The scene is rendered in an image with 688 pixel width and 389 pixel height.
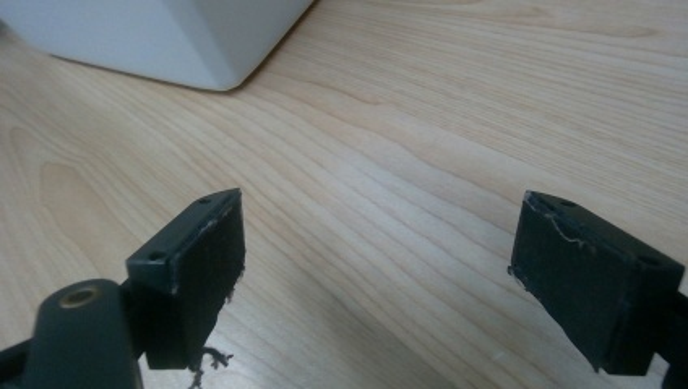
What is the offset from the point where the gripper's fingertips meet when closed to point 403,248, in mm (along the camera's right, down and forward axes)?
(13, 14, 18)

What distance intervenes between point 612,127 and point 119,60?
0.847 feet

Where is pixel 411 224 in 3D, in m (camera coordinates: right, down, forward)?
(0.026, 0.012, 0.135)

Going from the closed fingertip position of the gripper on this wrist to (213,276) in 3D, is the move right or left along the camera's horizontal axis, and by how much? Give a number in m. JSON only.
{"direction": "left", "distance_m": 0.038}

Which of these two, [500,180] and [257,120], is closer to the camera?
[500,180]

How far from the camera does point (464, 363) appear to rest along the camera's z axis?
106 mm

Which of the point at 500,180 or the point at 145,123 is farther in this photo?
the point at 145,123

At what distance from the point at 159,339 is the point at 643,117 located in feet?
0.585

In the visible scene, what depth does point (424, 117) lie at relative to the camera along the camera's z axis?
0.162 m

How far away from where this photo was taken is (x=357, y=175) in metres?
0.152

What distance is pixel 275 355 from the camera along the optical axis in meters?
0.119

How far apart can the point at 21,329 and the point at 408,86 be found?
7.81 inches

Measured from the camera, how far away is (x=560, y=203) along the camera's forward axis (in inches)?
3.24

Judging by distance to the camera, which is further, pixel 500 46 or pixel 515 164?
pixel 500 46

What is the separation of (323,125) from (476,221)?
8.5 centimetres

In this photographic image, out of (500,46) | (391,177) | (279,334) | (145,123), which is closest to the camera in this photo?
(279,334)

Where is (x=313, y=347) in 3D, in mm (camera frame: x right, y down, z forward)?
(-10, 52, 118)

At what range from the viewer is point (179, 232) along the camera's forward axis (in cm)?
7.1

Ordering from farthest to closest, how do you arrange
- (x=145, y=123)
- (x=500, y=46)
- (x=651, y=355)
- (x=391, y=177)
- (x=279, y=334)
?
(x=145, y=123)
(x=500, y=46)
(x=391, y=177)
(x=279, y=334)
(x=651, y=355)

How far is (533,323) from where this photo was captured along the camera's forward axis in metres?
0.108

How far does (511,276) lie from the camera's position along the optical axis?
117mm

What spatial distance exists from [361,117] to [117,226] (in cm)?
12.7

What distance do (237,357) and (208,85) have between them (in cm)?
13.7

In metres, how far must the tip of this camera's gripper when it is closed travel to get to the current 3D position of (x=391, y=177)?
0.040

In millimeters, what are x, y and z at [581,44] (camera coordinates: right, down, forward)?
(113, -71, 165)

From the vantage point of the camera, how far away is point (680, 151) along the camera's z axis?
0.417 ft

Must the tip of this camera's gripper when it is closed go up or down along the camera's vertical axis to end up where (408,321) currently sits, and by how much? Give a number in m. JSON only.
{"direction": "down", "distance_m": 0.036}
